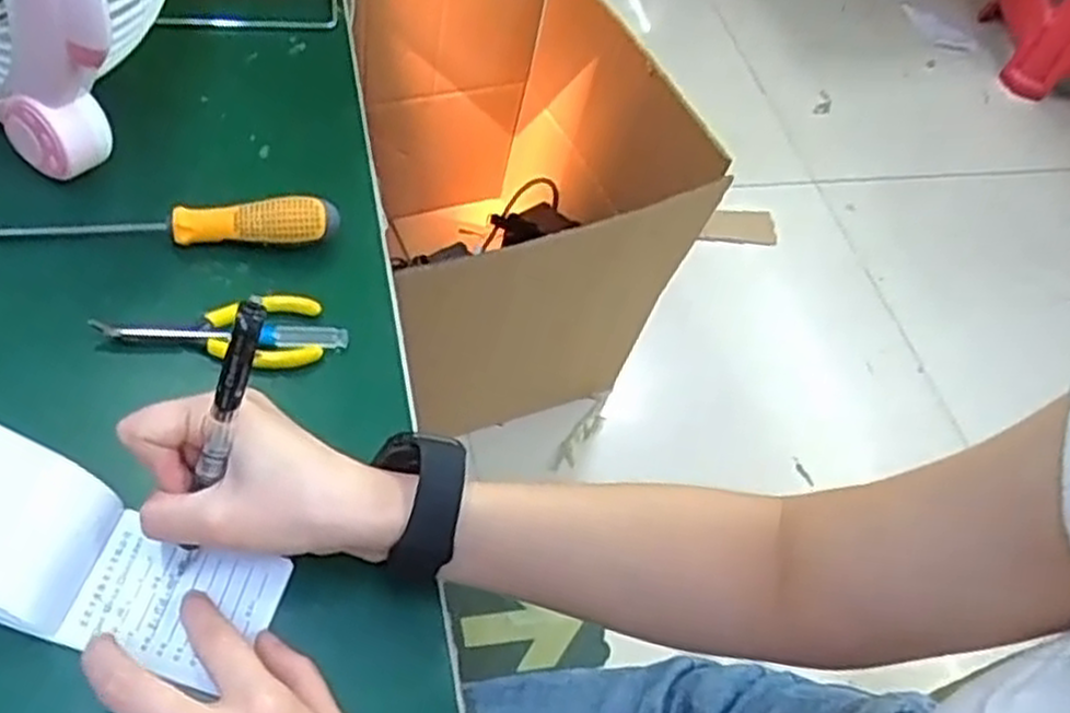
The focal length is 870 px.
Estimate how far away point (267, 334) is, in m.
0.47
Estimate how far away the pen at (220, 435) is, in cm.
36.8
